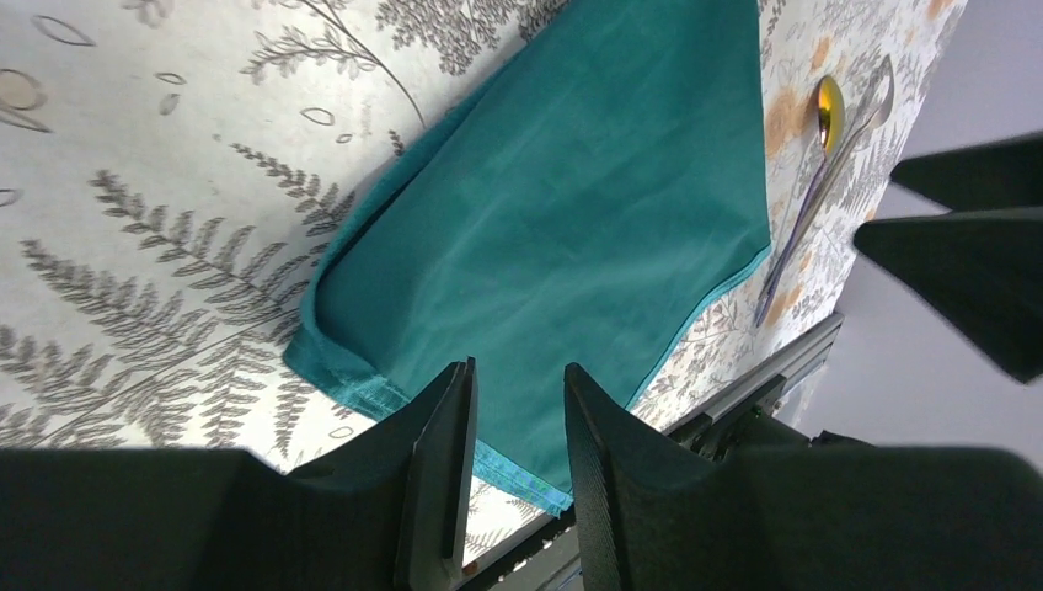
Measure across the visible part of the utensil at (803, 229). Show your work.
Physical span ≈ 24.2 cm
Opposite edges: (755, 316), (893, 72)
Span in the image = √((893 - 755)² + (316 - 72)²) = 280 px
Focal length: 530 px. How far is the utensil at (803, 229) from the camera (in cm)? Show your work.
Depth = focal length × physical span / span in the image = 530 × 24.2 / 280 = 45.8 cm
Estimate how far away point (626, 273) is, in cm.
27.2
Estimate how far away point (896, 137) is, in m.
0.56
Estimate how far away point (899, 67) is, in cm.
46.5
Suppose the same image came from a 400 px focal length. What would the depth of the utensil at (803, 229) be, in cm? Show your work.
Depth = focal length × physical span / span in the image = 400 × 24.2 / 280 = 34.6 cm
